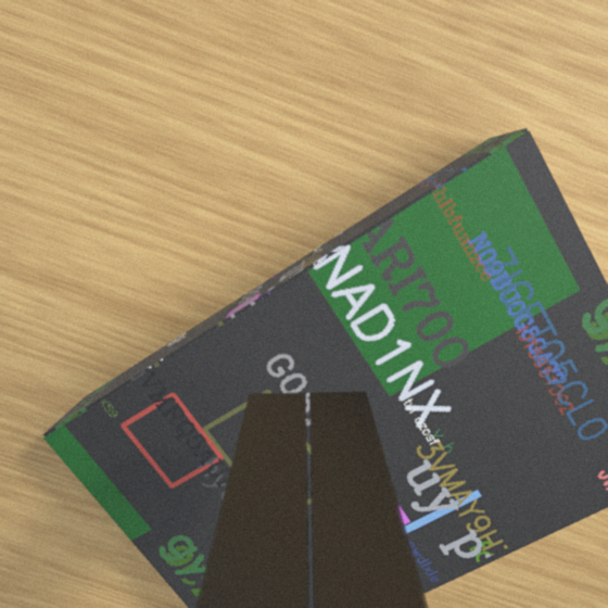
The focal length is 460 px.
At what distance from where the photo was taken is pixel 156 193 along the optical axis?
167mm

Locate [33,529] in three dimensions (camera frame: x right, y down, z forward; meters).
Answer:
(-0.120, 0.100, 0.206)

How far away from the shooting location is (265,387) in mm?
151

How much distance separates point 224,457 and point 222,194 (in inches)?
3.60

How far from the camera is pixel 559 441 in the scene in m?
0.152

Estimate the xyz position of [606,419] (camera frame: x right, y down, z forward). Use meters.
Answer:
(0.097, 0.037, 0.149)

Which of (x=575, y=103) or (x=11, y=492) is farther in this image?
(x=11, y=492)

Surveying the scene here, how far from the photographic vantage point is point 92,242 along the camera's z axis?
0.564ft

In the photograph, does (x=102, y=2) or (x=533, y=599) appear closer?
(x=102, y=2)

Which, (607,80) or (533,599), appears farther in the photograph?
(533,599)

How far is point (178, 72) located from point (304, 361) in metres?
0.105

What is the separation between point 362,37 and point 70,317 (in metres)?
0.146

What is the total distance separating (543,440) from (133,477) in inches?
5.46

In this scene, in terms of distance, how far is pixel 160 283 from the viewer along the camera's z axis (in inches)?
6.89

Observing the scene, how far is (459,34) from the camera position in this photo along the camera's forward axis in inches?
5.91

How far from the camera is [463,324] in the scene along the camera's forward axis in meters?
0.143

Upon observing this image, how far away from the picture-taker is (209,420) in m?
0.155
